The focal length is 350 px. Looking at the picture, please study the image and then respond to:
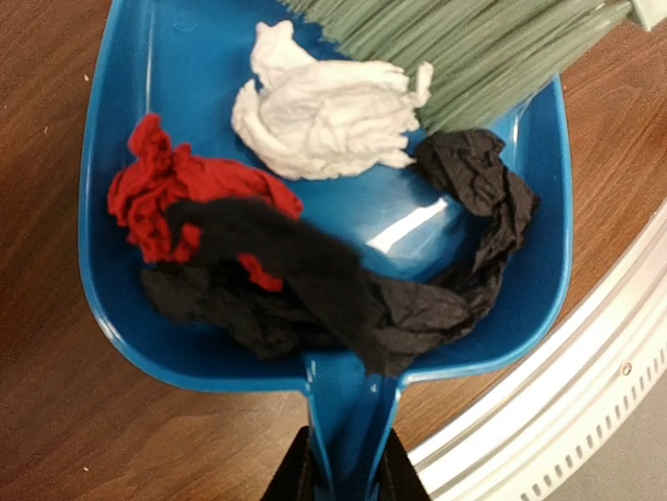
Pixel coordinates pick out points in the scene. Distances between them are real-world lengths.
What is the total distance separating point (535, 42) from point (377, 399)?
9.1cm

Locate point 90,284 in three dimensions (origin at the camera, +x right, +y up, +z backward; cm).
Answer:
(-5.0, -0.5, -5.8)

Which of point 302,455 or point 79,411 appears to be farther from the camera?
point 79,411

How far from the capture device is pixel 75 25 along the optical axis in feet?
0.470

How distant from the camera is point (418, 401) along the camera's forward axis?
0.603 feet

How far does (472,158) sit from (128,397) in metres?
0.204

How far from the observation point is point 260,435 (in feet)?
0.574

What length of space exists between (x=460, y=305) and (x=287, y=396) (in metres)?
0.133

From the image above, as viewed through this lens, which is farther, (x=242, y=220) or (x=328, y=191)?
(x=328, y=191)

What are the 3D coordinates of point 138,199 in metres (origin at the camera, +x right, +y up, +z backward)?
(-0.040, 0.012, -0.060)

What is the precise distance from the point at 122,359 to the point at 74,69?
0.175 m

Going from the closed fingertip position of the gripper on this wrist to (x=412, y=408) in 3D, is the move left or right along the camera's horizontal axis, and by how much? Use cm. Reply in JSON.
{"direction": "right", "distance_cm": 3.8}

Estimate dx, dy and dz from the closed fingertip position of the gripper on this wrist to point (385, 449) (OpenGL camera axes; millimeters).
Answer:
(9, 10, 22)

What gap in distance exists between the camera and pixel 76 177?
0.503 ft

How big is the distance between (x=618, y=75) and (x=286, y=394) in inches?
12.66

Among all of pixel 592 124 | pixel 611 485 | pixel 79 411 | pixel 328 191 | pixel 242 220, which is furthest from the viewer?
pixel 611 485

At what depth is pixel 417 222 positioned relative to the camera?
8.5 cm

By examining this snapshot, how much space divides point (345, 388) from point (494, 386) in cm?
15.4

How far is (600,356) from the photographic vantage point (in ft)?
0.645

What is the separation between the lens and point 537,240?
8.6cm

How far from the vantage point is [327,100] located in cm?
6.8

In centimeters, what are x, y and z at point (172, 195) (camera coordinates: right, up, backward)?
(-3.3, 1.3, -6.3)

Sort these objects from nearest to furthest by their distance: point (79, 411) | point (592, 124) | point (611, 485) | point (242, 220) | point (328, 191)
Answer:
point (242, 220)
point (328, 191)
point (79, 411)
point (592, 124)
point (611, 485)

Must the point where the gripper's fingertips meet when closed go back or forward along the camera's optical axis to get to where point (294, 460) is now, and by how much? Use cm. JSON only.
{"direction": "back", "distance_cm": 2.7}

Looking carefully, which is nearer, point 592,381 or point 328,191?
point 328,191

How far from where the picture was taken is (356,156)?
0.073 m

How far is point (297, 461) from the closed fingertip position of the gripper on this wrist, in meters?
0.031
